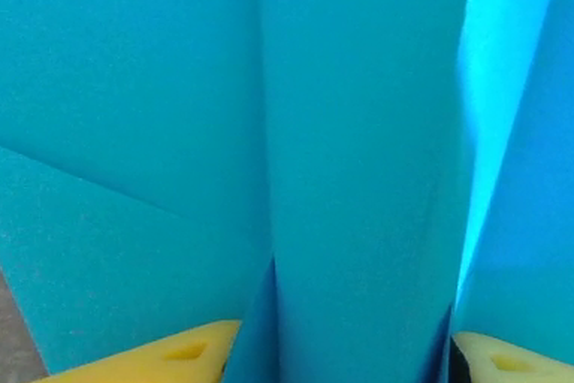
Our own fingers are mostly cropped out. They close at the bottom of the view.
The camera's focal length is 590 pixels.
right shift needed to reach the paper at (474, 57)?
Answer: Yes.
Tell me the distance from the viewpoint to the paper at (474, 57).
Answer: 90 millimeters.
how far up or down should you move the gripper, in its own frame, to line up on the paper at (474, 57)?
Answer: 45 millimeters up.
